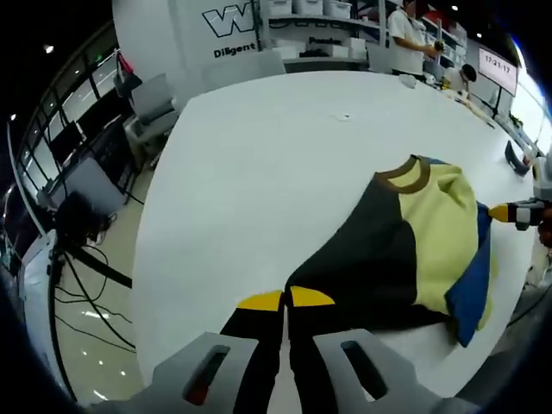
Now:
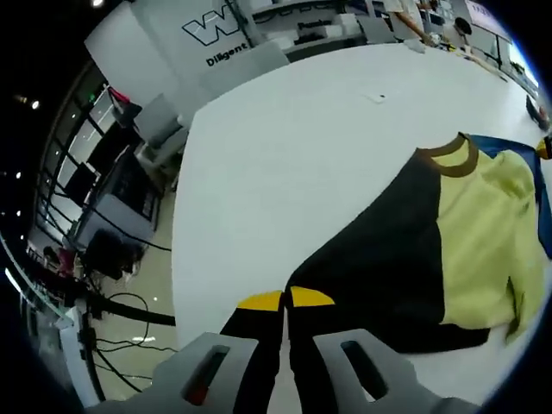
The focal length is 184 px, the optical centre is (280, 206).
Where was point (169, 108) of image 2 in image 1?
[167, 89]
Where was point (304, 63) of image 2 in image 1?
[298, 76]
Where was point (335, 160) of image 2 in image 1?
[289, 156]
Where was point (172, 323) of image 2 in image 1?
[129, 285]
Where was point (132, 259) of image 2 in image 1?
[98, 228]
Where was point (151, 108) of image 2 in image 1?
[150, 84]
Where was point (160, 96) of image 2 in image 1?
[162, 75]
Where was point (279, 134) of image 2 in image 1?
[253, 130]
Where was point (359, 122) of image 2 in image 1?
[319, 131]
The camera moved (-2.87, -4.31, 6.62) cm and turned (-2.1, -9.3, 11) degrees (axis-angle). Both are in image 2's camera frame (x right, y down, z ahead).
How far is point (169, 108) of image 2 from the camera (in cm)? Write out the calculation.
Same point in image 1: (167, 89)
Lens distortion: too large to triangulate
Estimated depth ~ 145.6 cm
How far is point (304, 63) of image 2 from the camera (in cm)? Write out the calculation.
Same point in image 1: (298, 76)
Lens distortion: too large to triangulate
Estimated depth ~ 60.2 cm
